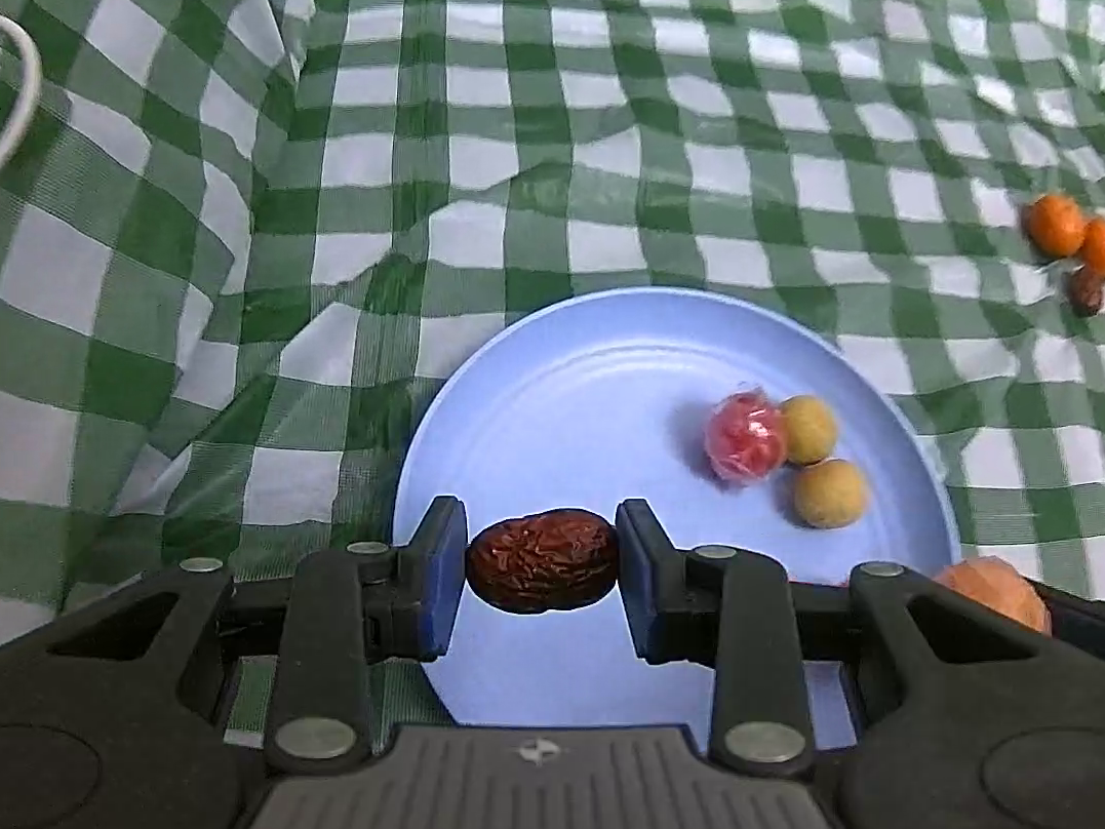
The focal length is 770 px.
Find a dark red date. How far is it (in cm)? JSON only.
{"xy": [547, 560], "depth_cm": 13.4}
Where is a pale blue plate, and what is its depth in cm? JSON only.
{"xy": [587, 403], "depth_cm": 27.8}
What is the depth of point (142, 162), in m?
0.223
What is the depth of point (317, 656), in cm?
7.3
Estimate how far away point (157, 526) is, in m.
0.226
